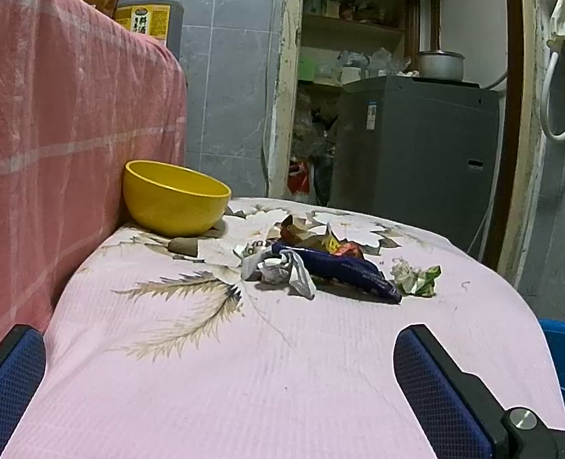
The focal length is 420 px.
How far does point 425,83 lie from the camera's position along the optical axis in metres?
1.278

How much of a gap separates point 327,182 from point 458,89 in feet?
2.521

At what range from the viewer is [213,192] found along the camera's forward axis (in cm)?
55.5

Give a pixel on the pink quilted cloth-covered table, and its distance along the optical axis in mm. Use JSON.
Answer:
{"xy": [247, 431], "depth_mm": 194}

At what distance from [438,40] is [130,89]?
194.1 cm

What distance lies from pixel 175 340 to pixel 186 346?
10 millimetres

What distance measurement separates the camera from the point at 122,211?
1.619 feet

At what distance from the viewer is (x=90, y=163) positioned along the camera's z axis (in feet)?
1.185

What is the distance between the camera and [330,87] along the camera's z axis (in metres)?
2.020

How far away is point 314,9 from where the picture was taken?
2026 mm

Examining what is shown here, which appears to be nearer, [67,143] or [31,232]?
[31,232]

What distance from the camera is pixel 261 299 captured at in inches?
13.03

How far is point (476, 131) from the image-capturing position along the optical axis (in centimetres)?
134.7

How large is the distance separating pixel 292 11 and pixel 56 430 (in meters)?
0.934

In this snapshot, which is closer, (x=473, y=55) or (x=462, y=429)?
(x=462, y=429)

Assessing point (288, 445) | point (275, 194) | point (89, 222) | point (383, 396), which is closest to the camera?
point (288, 445)

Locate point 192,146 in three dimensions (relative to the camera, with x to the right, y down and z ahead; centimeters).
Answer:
(-20.0, -18.8, 90.9)

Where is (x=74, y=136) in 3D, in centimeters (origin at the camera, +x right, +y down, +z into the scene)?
(-17.3, -7.8, 31.1)
